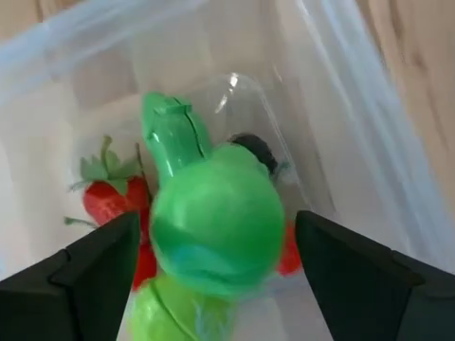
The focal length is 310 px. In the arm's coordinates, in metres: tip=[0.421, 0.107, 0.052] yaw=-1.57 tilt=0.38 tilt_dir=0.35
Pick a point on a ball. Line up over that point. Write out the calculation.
Ball: at (218, 223)
Where the gripper would land: (225, 226)
Error right in the picture ≈ -0.002 m
Error up in the picture ≈ 0.002 m
Picture right, in the arm's axes = (cos(yaw), sin(yaw)) = (cos(-1.57), sin(-1.57)) = (0.001, -1.000)
Picture up, in the arm's axes = (-sin(yaw), cos(yaw)) = (1.000, 0.001)
Move = error right × picture right + error up × picture up = -0.002 × (0.001, -1.000) + 0.002 × (1.000, 0.001) = (0.002, 0.002) m
Target = tip + move = (0.421, 0.107) + (0.002, 0.002) = (0.423, 0.109) m
Distance to move = √(0.002² + 0.002²) = 0.003 m
Lined up before moving (within 0.02 m)? 0.003 < 0.02, so yes
